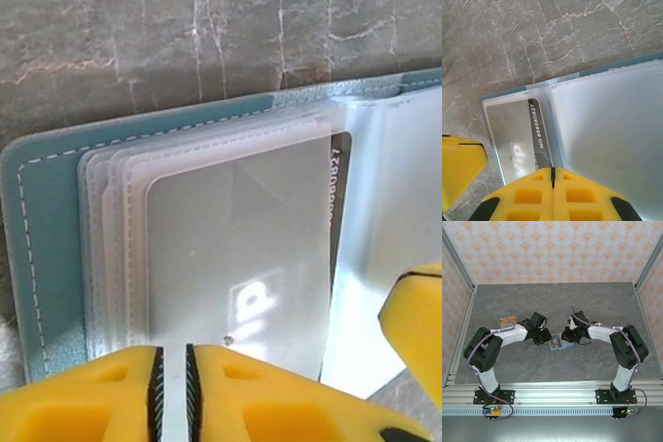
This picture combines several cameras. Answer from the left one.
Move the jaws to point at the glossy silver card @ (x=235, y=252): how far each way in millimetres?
Roughly 13 millimeters to the right and 8 millimeters up.
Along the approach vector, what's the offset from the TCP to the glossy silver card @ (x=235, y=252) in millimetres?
Approx. 25 millimeters.
